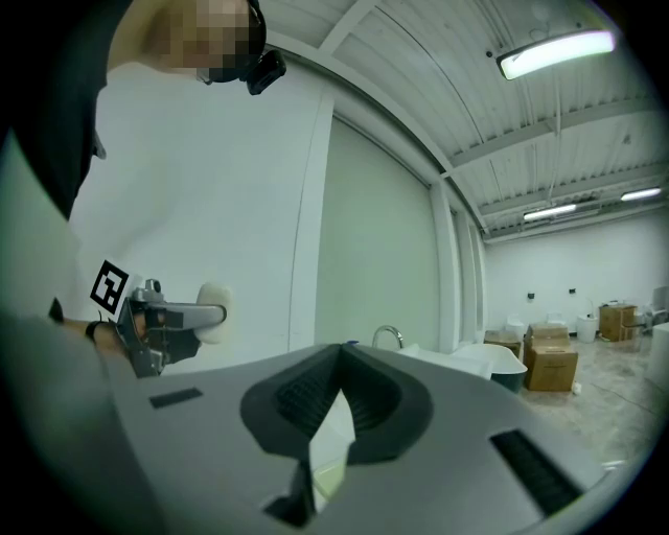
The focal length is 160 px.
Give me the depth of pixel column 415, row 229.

57.0 in.

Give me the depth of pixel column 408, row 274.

49.4 in.

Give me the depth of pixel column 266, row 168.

20.2 in.

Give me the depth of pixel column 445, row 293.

62.5 in.

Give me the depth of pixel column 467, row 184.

80.1 in.

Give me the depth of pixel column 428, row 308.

55.8 in.

